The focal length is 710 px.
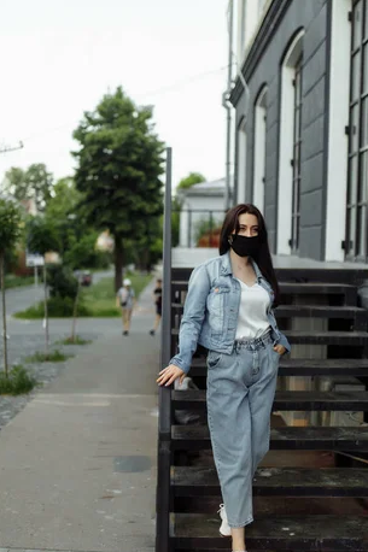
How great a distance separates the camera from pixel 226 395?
3.66 m

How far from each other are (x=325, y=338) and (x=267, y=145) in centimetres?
756

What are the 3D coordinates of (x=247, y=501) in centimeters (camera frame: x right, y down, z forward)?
(33, 117, 368)

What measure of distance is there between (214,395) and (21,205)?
9577 millimetres

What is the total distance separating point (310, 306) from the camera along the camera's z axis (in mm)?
5996

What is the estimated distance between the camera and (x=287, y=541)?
3877mm

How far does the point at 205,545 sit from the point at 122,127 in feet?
102

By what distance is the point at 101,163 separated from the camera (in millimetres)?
33932

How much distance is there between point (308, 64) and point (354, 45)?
1.38 metres

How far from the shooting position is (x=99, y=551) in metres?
4.80

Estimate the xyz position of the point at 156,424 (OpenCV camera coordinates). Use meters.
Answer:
(-0.35, 1.87, 8.86)

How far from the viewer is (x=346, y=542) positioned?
3.91 metres

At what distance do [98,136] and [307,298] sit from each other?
27.5m

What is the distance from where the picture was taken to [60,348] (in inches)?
684

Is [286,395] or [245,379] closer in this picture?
[245,379]

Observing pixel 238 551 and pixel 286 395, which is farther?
pixel 286 395

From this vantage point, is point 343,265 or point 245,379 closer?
point 245,379

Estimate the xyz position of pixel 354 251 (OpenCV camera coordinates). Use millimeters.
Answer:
(1894, -276, 7901)

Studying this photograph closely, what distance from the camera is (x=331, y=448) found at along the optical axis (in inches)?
187

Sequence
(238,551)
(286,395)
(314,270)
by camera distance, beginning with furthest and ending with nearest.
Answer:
(314,270), (286,395), (238,551)

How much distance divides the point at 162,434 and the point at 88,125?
32.8 m

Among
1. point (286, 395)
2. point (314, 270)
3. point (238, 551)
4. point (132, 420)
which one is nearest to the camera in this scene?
point (238, 551)

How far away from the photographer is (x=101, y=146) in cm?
3374
